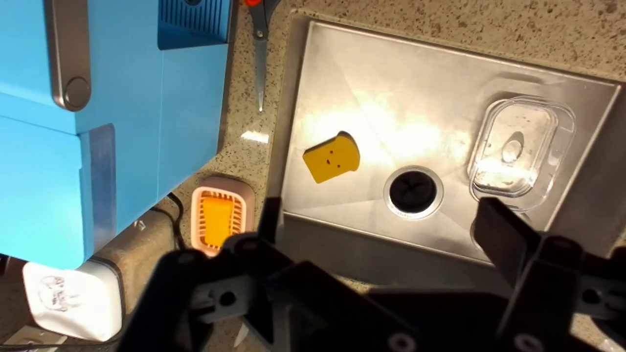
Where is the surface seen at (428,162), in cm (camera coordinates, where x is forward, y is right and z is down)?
(67.5, 21.2, -2.9)

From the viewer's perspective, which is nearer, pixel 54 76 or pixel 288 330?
pixel 288 330

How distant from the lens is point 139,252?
0.554 meters

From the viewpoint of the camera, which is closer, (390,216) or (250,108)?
(250,108)

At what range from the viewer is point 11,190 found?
296 mm

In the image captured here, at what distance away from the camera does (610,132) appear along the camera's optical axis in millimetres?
585

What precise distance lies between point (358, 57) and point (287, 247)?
0.369 metres

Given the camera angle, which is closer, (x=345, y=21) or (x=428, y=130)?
(x=345, y=21)

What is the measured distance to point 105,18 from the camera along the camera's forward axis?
0.245 metres

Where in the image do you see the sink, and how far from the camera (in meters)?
(351,64), 0.627 meters

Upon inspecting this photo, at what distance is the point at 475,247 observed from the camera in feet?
2.379

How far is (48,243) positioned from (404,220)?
0.589 meters

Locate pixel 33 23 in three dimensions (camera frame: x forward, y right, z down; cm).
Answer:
(21.1, -16.6, -9.1)

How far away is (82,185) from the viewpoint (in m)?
0.284

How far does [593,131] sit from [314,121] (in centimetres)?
48.1

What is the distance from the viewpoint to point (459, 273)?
69.7cm

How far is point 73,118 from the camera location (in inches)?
9.70

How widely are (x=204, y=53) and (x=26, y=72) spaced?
0.210m
